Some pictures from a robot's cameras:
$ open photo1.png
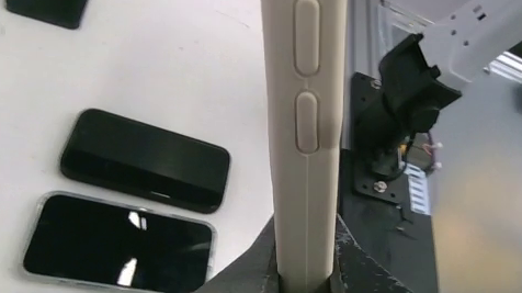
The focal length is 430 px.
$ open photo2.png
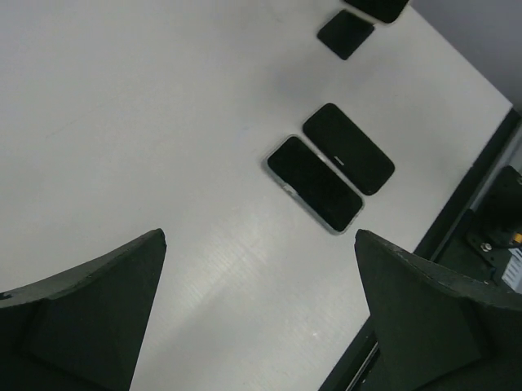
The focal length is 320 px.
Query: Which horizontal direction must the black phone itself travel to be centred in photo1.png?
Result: right
